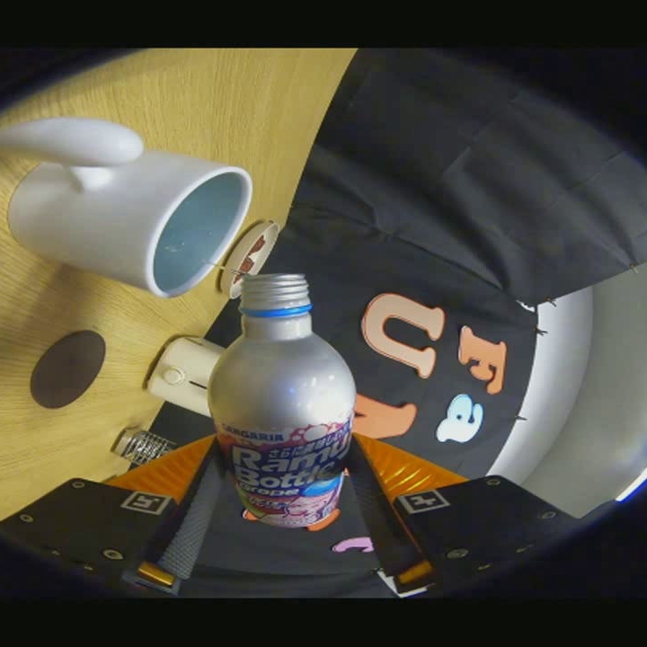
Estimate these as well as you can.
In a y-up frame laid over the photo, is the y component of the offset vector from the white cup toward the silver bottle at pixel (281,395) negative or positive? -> negative
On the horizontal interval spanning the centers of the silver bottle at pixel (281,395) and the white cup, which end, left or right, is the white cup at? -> left
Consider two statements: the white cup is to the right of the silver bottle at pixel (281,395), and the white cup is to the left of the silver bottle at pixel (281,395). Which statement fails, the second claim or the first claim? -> the first claim
